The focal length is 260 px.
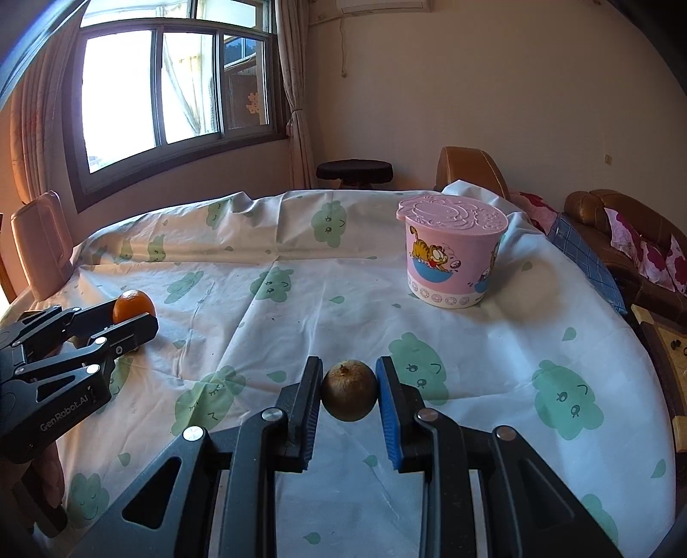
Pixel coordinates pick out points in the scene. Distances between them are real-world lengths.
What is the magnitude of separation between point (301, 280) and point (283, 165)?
2152 millimetres

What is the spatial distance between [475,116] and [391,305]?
2268 millimetres

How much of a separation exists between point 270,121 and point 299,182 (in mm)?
638

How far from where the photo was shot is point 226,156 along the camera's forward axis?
1484mm

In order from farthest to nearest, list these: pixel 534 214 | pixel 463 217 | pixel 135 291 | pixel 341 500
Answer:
pixel 534 214
pixel 463 217
pixel 135 291
pixel 341 500

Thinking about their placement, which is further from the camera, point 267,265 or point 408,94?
point 408,94

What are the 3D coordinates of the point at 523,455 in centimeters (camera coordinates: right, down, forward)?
(5.1, 4.6, 5.2)

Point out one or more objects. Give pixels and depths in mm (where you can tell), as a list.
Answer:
- chair [41,245]
- orange fruit [133,304]: 136 mm
- small round brown fruit [349,396]: 101 mm

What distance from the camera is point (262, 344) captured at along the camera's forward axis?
0.662 ft

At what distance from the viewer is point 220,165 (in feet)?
4.797

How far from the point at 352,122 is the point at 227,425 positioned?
250.4cm

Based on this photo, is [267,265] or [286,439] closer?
[286,439]

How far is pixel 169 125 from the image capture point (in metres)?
1.079

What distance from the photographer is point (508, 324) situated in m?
0.198

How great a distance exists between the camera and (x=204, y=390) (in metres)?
0.162

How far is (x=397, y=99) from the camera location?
176.9cm

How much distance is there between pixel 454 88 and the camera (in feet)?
5.016

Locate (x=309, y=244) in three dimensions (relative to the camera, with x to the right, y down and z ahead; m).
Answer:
(-0.044, -0.063, 0.314)
